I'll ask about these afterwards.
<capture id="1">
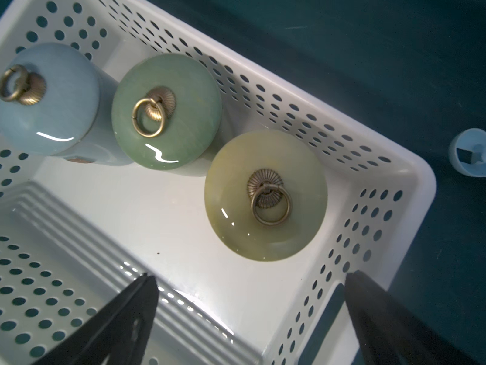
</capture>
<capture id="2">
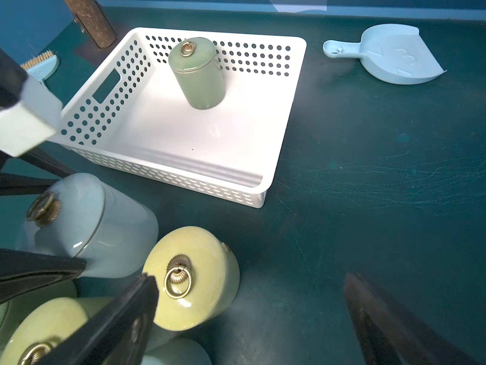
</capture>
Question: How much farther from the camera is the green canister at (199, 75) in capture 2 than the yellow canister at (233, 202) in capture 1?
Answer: 20.4 cm

